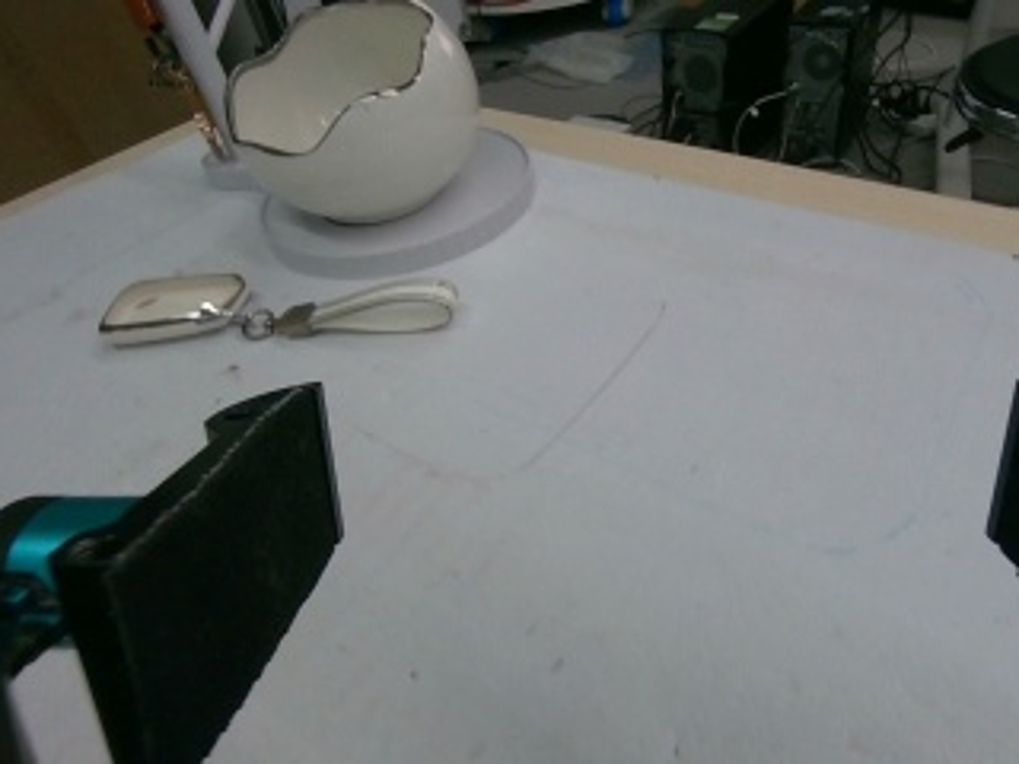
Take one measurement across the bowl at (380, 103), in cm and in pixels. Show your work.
Real size ≈ 13.8 cm
Edge pixels: (227, 111), (476, 111)
Size in the image = 476 − 227 = 249 px
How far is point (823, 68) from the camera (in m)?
1.562
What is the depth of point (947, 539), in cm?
22.7
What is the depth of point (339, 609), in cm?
23.1
